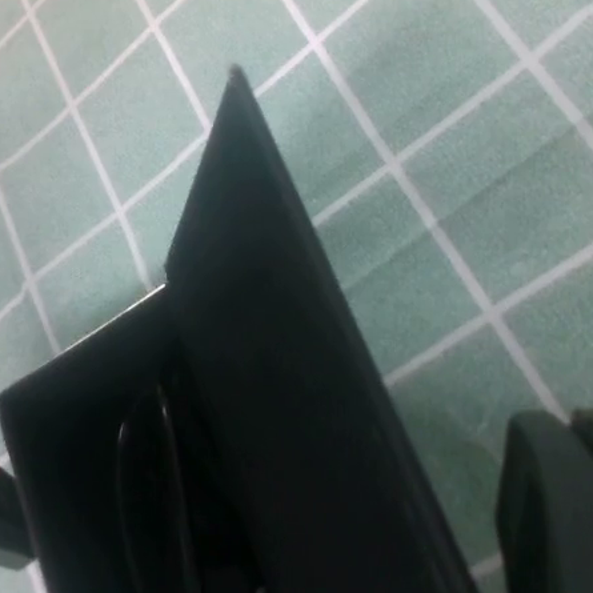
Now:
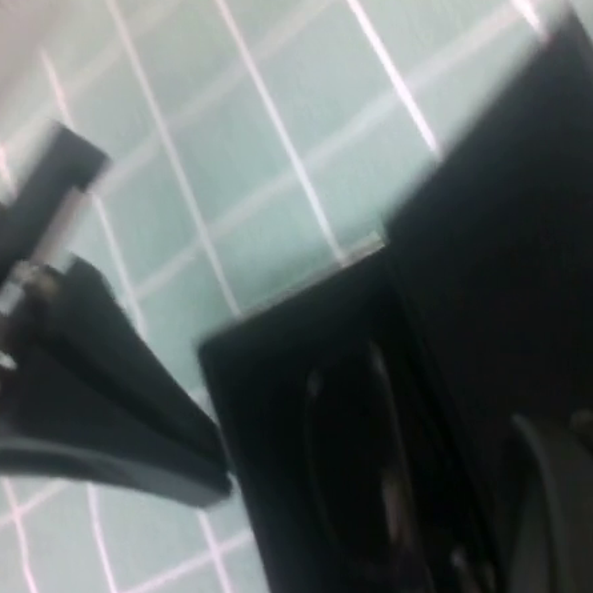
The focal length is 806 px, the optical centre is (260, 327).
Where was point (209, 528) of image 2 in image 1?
[38, 582]
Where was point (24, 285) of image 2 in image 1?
moved
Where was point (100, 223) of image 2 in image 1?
out of view
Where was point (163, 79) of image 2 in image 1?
out of view
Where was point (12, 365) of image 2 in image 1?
moved
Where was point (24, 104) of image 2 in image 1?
out of view
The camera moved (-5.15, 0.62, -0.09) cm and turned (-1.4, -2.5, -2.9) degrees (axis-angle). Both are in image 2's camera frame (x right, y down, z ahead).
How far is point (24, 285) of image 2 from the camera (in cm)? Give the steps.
Same point in image 1: it moved, so can't triangulate
Depth ≈ 21.5 cm
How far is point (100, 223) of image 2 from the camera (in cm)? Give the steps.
Same point in image 1: out of view, so can't triangulate
Depth ≈ 34.7 cm
